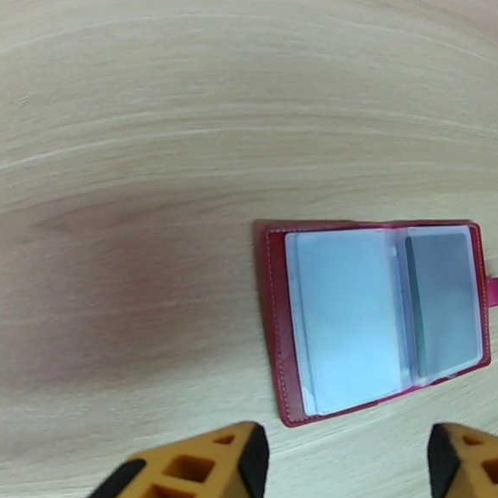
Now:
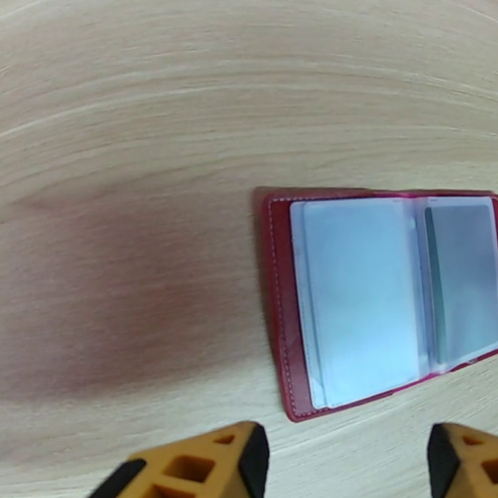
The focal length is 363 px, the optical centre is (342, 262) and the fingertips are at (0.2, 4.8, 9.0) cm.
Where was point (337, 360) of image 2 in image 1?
[326, 371]
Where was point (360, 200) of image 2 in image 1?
[346, 231]
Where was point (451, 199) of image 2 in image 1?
[430, 228]
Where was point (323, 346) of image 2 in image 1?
[314, 359]
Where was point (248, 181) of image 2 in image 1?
[248, 214]
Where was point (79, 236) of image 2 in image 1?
[98, 258]
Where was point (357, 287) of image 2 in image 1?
[343, 308]
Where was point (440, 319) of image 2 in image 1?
[419, 337]
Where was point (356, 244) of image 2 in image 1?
[342, 270]
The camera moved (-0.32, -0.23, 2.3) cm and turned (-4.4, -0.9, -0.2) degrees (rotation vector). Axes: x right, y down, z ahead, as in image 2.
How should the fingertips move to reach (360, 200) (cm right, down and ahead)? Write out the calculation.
In image 1: (346, 231)
Lens distortion: small
Without the rotation = (346, 231) rotated by (4.4, 0.9, 0.2) degrees = (352, 203)
Shift in x = 352 − 360 = -8 px, too small to triangulate
Depth by eye ≈ 16.9 cm
Right of the camera = (x − centre x) × depth ÷ focal length = (360 − 342) × 16.9 ÷ 363 = 0.8 cm
Down from the camera = (y − centre y) × depth ÷ focal length = (200 − 262) × 16.9 ÷ 363 = -2.9 cm
Offset = (right, down, depth) − fingertips = (0.8, -2.9, 16.9) − (0.2, 4.8, 9.0) = (0.6, -7.7, 7.9) cm
Would closing now pinch that exact spot? no
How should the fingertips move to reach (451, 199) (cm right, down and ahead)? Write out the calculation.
In image 1: (430, 228)
Lens distortion: too large to triangulate
Depth by eye ≈ 19.5 cm
Right of the camera ≈ 6.1 cm
Down from the camera ≈ -3.5 cm
Offset = (right, down, depth) − fingertips = (6.1, -3.5, 19.5) − (0.2, 4.8, 9.0) = (5.9, -8.3, 10.5) cm
Would closing now pinch that exact spot? no
